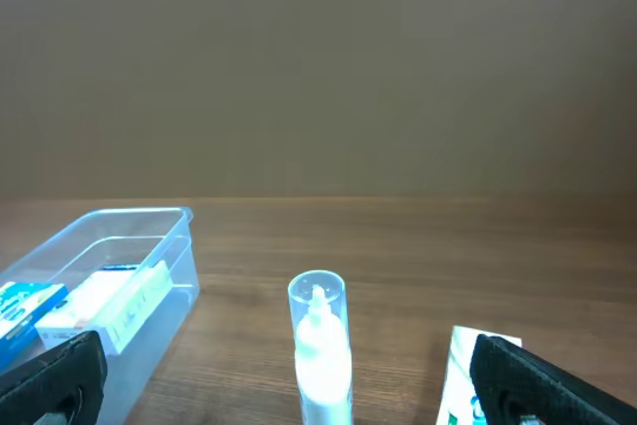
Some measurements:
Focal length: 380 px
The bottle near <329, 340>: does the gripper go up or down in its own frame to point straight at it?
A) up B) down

B

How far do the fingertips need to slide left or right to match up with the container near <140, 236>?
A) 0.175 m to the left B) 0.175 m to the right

A

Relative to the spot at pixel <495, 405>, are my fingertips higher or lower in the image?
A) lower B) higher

B

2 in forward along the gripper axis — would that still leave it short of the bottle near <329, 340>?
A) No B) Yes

B

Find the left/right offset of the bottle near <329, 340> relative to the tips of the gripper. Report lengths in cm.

1.5 cm to the right

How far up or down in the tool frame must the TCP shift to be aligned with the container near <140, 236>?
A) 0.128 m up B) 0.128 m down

B

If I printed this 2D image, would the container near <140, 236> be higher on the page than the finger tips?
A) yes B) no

A

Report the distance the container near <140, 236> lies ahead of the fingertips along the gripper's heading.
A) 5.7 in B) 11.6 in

B

